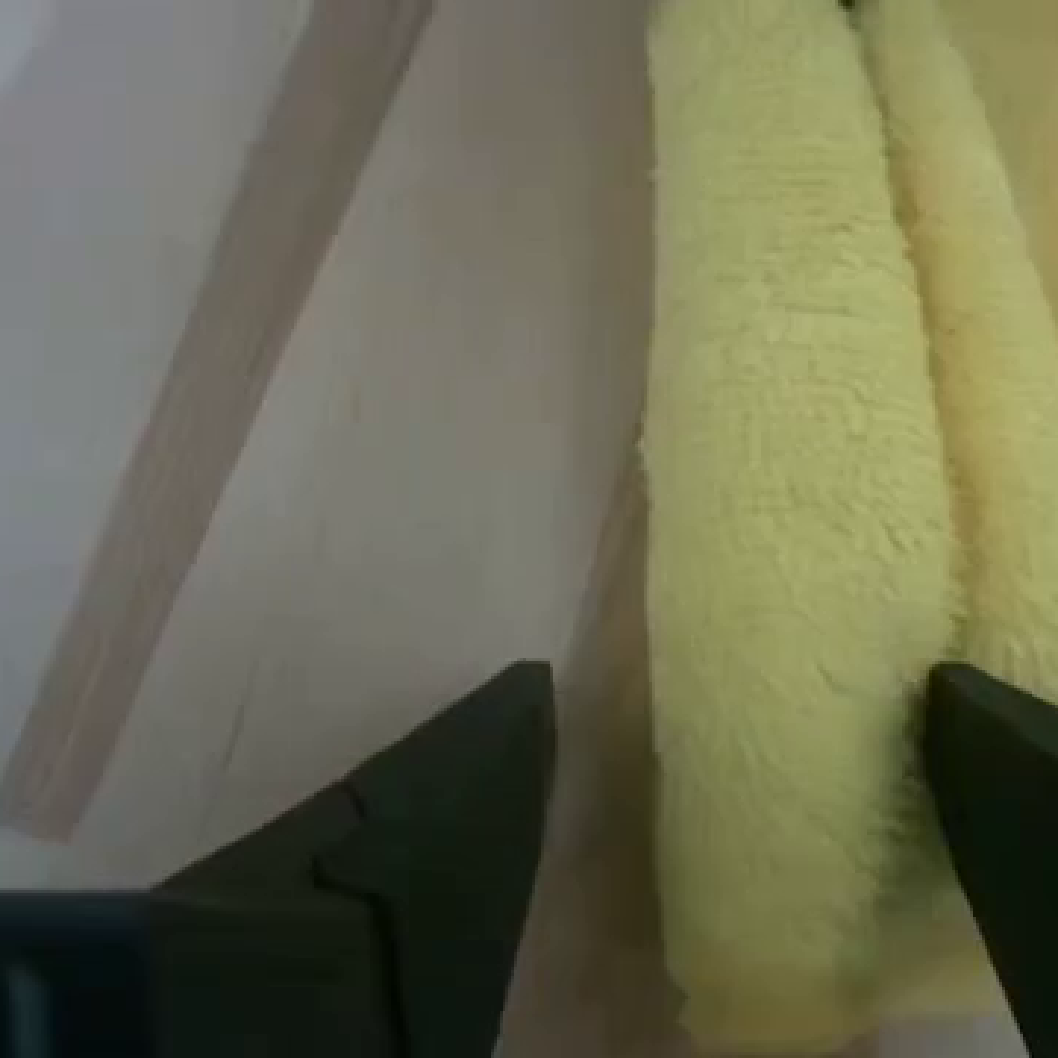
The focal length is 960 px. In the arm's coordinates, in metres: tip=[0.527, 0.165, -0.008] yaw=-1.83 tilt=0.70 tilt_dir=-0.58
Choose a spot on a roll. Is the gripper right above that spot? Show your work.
Roll: pixel (792, 501)
Going straight down, the gripper lands at: (739, 695)
Gap right in the picture: about 0.001 m
Gap up in the picture: about 0.019 m
Picture right, in the arm's axes = (cos(yaw), sin(yaw)) = (cos(-1.83), sin(-1.83)) = (-0.256, -0.967)
Picture up, in the arm's axes = (-sin(yaw), cos(yaw)) = (0.967, -0.256)
Move = gap right * picture right + gap up * picture up = 0.001 * (-0.256, -0.967) + 0.019 * (0.967, -0.256) = (0.018, -0.006) m
Target = tip + move = (0.527, 0.165) + (0.018, -0.006) = (0.545, 0.159) m
Distance to move = sqrt(0.018^2 + (-0.006)^2) = 0.019 m
Lined up (within 0.02 m)? 0.019 < 0.02, so yes
